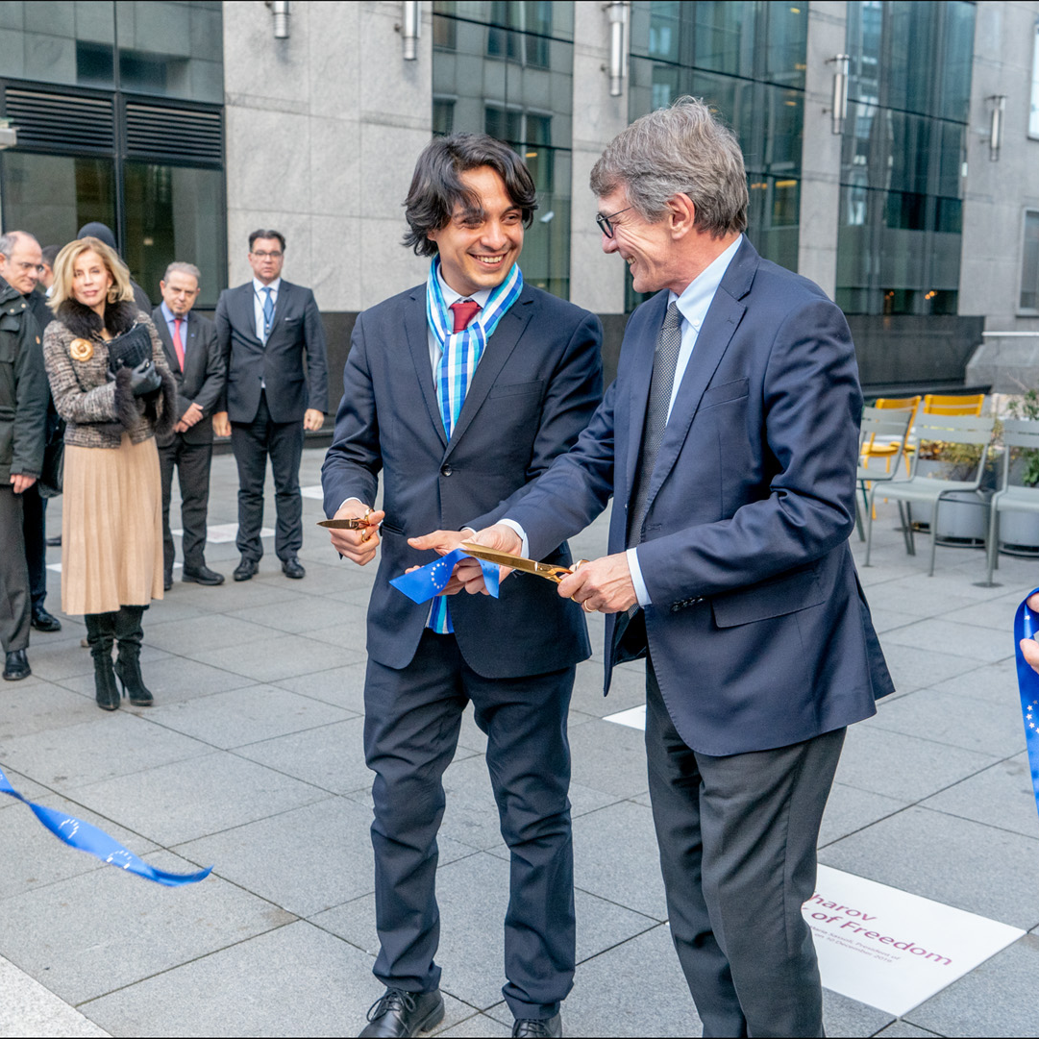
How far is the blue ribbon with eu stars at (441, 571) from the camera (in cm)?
268.9
